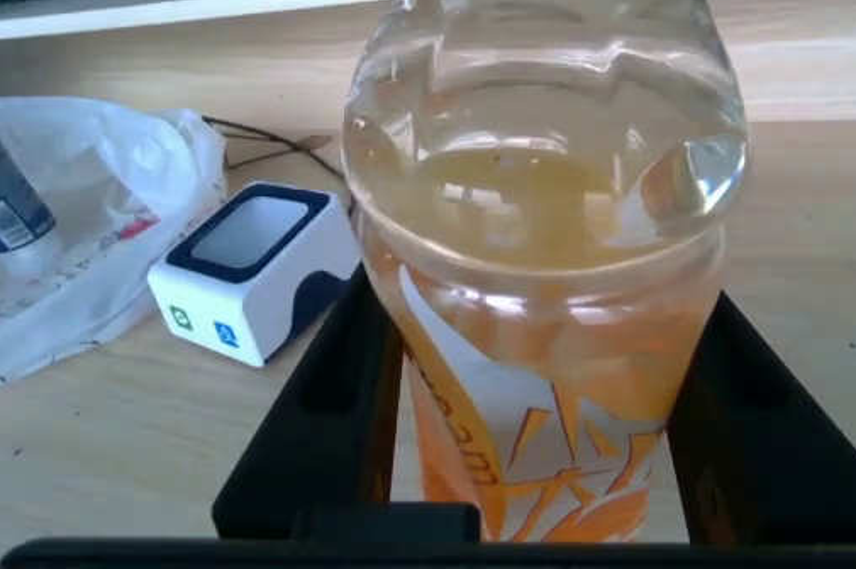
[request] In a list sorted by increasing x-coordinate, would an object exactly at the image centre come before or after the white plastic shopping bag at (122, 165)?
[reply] After
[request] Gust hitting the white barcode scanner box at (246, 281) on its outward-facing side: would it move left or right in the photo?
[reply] Right
